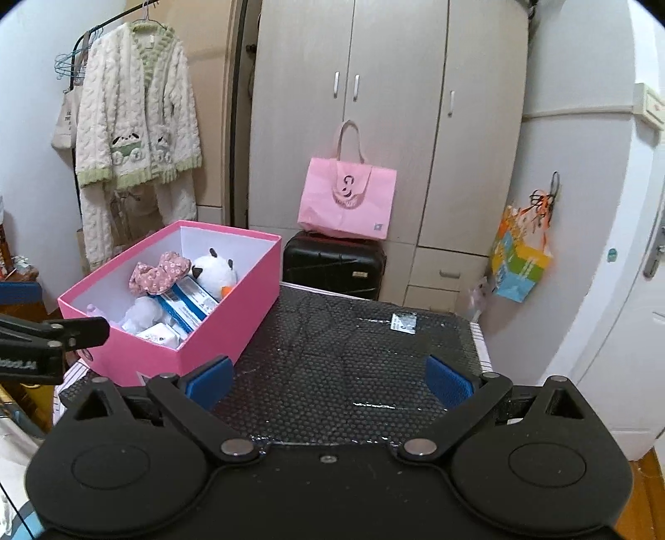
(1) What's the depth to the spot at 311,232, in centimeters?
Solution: ~114.2 cm.
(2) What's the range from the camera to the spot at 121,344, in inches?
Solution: ~10.2 in.
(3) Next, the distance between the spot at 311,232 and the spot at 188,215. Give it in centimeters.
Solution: ~62.0 cm.
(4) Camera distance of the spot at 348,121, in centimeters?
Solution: ~101.2 cm.
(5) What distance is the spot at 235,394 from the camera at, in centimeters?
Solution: ~34.2 cm.
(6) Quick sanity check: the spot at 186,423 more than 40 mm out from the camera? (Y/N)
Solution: Y.
